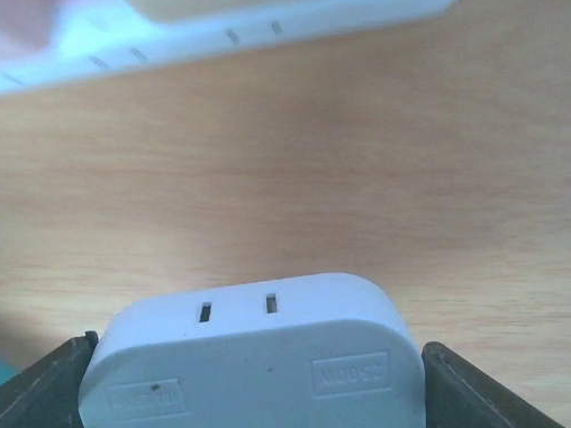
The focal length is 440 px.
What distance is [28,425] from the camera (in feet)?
0.204

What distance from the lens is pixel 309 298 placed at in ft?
0.278

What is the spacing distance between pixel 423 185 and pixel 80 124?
4.63 inches

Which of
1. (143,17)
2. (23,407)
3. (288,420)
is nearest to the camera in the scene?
(23,407)

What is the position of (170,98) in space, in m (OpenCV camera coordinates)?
(-0.039, -0.039, 0.146)

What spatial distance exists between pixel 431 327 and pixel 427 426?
0.220ft

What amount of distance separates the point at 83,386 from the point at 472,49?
142 mm

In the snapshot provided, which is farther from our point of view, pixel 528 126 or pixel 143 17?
pixel 528 126

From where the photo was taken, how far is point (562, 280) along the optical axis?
14.8 centimetres

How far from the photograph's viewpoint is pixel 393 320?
0.082 meters

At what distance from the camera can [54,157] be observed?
0.149 m

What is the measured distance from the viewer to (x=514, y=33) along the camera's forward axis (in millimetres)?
141

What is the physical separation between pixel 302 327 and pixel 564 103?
0.120 metres

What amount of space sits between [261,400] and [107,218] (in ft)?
0.319

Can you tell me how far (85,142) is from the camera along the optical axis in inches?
5.83

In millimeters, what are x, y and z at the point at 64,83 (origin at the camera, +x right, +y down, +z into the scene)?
(-76, -45, 146)

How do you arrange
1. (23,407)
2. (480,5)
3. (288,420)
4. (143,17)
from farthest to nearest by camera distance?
(480,5), (143,17), (288,420), (23,407)

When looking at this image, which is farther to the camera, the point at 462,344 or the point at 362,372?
the point at 462,344

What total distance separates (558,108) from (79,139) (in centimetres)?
15.7

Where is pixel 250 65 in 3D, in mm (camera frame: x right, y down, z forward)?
(-12, -49, 144)

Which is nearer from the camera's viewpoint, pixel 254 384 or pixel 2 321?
pixel 254 384

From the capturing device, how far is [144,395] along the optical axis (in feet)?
0.257

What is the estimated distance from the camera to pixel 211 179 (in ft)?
0.487
